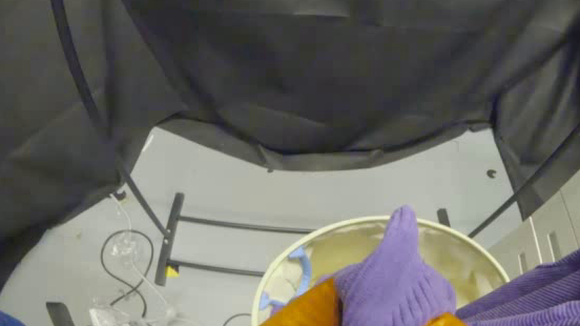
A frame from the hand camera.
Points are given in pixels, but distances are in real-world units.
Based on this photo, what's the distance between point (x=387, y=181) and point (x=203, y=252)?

Approx. 24.4 in

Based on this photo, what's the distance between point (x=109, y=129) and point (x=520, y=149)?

Approx. 57.8 in

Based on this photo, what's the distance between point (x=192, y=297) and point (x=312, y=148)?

Approx. 25.0 in

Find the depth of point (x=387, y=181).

Approx. 41.6 in

